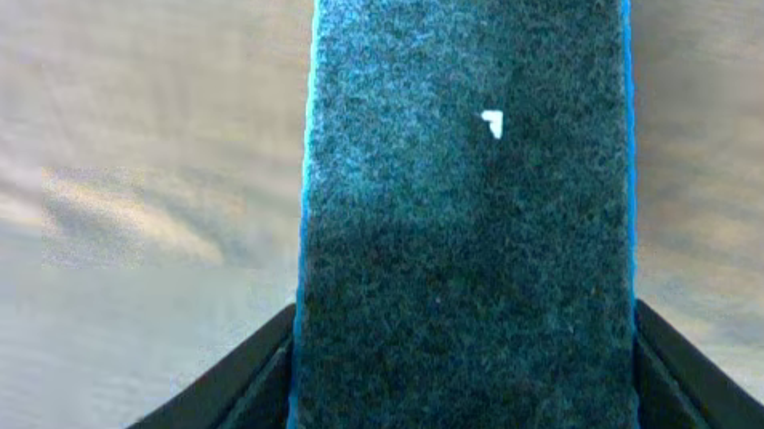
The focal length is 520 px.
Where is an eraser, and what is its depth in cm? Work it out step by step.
Position in the image: (468, 148)
Endpoints: (305, 147), (633, 147)
Apparent span = 633 − 305 = 328 px
Real span ≈ 5.2 cm
Distance = focal length × real span / apparent span = 520 × 5.2 / 328 = 8.2 cm
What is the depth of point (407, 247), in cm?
7.9
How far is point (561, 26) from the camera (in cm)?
8.5
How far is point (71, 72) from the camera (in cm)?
19.3
